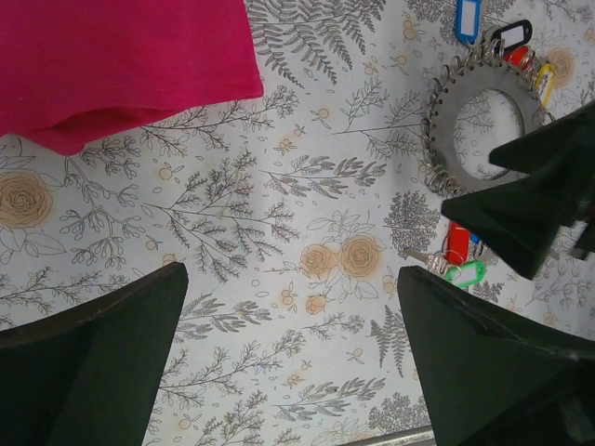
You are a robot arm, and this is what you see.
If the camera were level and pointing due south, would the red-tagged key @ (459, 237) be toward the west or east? west
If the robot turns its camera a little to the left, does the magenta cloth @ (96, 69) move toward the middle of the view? yes
